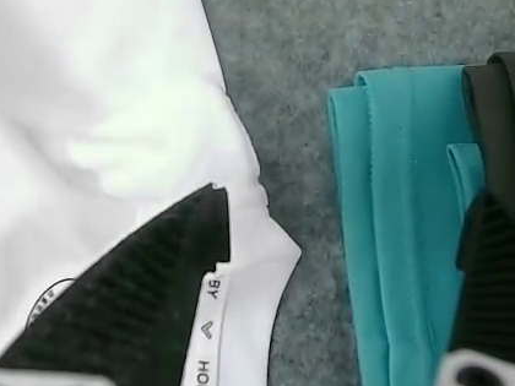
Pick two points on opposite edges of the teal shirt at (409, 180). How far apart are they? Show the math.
Real size ≈ 10.0 cm
Opposite edges: (397, 68), (433, 379)
Size in pixels = √((433 − 397)² + (379 − 68)²) = 313 px
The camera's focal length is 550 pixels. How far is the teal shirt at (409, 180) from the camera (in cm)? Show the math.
Depth = focal length × real size / size in pixels = 550 × 10.0 / 313 = 17.6 cm
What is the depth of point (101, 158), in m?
0.18
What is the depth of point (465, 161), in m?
0.18
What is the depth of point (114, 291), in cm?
9.5
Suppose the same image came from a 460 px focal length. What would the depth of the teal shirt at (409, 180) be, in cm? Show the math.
Depth = focal length × real size / size in pixels = 460 × 10.0 / 313 = 14.7 cm
